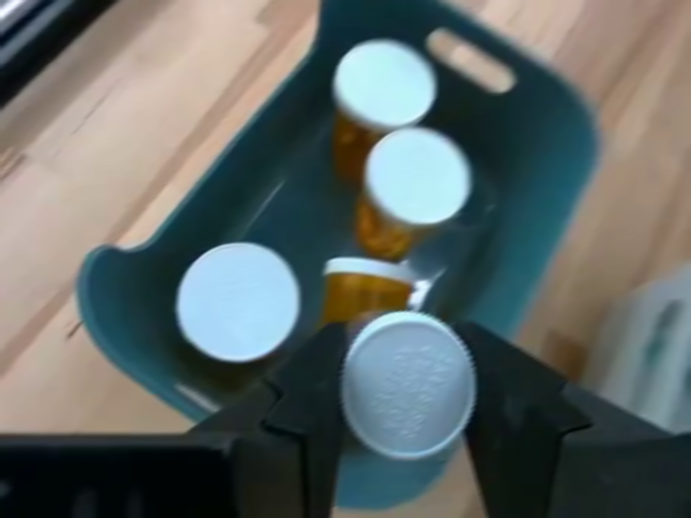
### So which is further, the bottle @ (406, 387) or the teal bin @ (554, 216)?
That's the teal bin.

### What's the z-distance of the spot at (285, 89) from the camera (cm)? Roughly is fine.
Estimated at 23 cm.

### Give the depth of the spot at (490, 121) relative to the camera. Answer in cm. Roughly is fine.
It's about 24 cm away.

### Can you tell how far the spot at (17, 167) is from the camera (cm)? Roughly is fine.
Approximately 25 cm.

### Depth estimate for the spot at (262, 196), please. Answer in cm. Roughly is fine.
The spot at (262, 196) sits about 25 cm away.

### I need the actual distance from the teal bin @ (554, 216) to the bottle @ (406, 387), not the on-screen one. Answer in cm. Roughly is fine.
Approximately 15 cm.

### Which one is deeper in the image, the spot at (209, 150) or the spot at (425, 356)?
The spot at (209, 150).

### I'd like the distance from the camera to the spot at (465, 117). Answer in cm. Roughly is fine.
It's about 25 cm away.

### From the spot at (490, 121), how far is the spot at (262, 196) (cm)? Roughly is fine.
approx 13 cm

